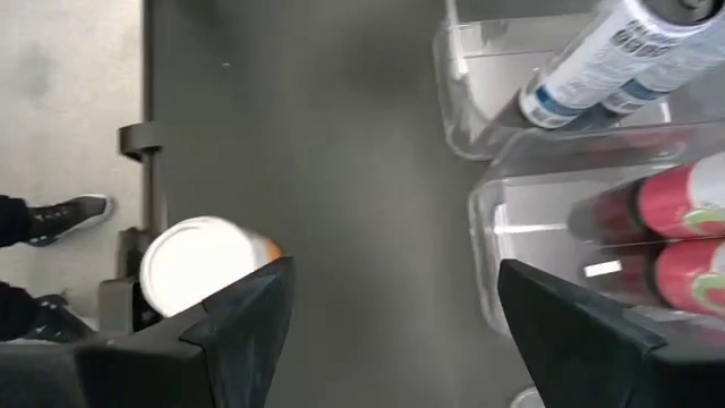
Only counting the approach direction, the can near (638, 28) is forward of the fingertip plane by 151 mm.
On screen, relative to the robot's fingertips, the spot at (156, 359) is lower.
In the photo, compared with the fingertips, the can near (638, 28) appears higher.
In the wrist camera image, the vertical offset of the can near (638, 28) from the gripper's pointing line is 79 mm up.
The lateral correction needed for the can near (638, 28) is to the right.
